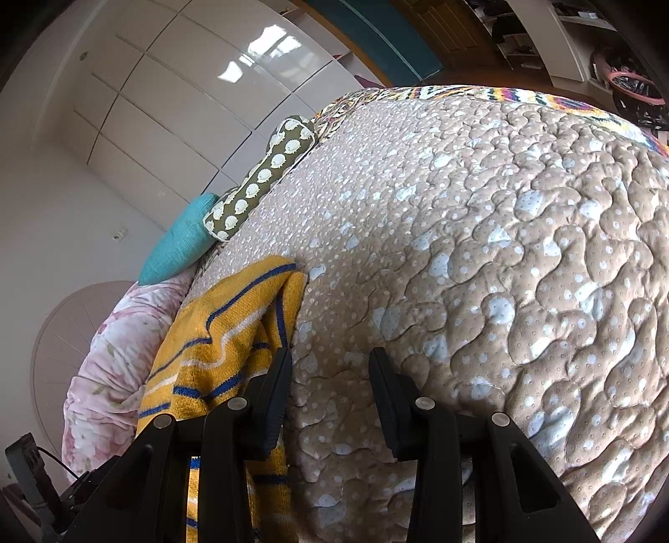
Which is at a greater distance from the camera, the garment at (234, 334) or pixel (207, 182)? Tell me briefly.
Pixel (207, 182) sits farther back.
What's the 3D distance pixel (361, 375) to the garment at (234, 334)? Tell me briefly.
roughly 7.3cm
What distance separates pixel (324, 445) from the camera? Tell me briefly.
Estimated at 10.4cm.
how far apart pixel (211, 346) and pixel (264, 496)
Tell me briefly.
Estimated: 8.5cm.
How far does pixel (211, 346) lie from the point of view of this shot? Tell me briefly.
Estimated at 13.1cm.
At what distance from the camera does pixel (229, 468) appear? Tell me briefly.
4.8cm.
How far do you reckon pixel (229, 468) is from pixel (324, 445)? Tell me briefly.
Estimated: 6.7cm.
